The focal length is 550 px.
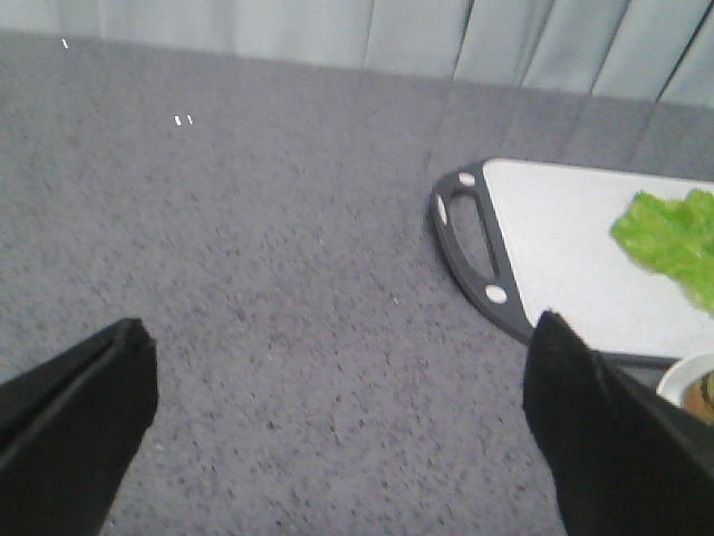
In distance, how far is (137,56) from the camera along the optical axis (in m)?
0.62

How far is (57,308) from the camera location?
33.8 centimetres

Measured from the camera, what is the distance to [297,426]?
30.1cm

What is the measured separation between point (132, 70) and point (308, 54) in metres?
0.20

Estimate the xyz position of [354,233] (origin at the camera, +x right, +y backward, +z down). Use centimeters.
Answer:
(-0.3, -43.1, -0.7)

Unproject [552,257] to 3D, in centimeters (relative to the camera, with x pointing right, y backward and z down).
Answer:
(15.4, -43.3, 1.1)

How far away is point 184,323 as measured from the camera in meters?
0.34

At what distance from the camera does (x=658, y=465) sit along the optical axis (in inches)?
2.75

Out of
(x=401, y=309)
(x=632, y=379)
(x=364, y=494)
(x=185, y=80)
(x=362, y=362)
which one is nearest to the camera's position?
(x=632, y=379)

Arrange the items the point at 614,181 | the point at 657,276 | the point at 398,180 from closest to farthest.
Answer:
the point at 657,276
the point at 398,180
the point at 614,181

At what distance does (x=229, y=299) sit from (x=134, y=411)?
278 mm

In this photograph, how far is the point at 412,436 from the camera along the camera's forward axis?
1.003 feet

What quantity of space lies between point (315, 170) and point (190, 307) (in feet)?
0.62

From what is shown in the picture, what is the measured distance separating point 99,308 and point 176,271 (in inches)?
2.10

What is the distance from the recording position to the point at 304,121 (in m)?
0.56

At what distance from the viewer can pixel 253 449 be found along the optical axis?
0.29 meters

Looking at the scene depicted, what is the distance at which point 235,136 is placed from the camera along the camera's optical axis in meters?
0.52

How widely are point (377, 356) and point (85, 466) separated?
0.28 m

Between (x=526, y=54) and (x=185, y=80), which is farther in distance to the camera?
(x=526, y=54)

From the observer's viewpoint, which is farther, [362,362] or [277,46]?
[277,46]

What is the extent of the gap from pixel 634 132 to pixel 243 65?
18.27 inches

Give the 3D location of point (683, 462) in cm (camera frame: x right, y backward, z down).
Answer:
(3.9, -6.6, 2.6)

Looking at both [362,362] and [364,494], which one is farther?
[362,362]
